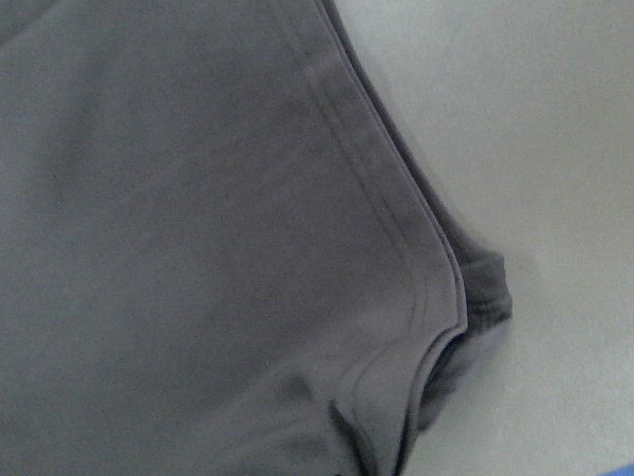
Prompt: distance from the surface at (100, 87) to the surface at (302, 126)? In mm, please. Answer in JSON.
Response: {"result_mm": 111}

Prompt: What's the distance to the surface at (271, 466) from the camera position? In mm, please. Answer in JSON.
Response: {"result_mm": 236}

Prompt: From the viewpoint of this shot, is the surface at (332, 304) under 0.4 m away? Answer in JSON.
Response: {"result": true}

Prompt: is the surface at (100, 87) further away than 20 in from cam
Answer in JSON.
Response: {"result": false}

